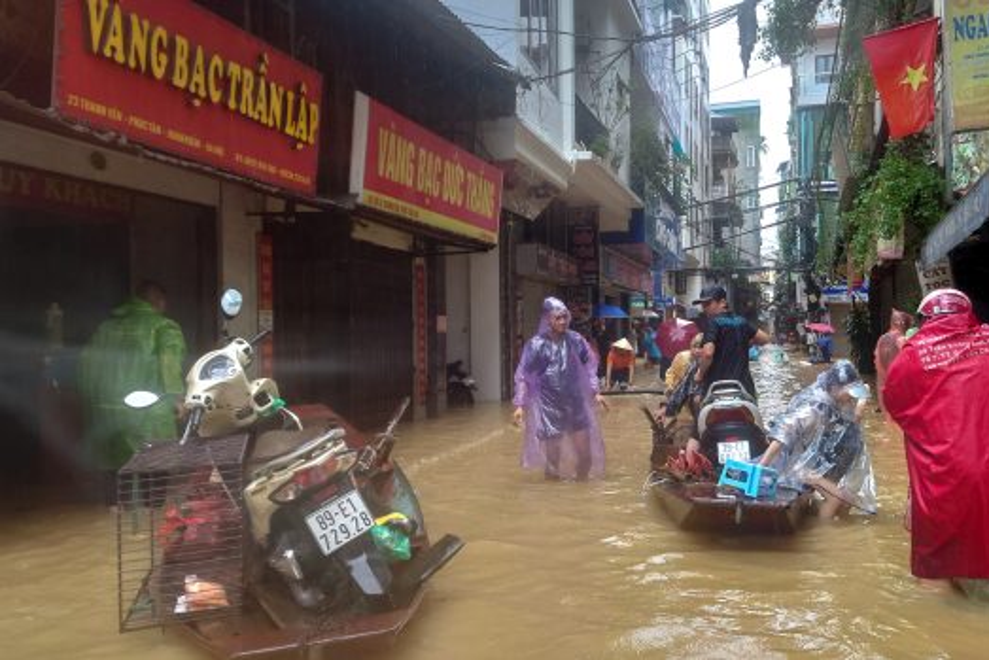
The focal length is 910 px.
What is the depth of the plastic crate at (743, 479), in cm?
527.3
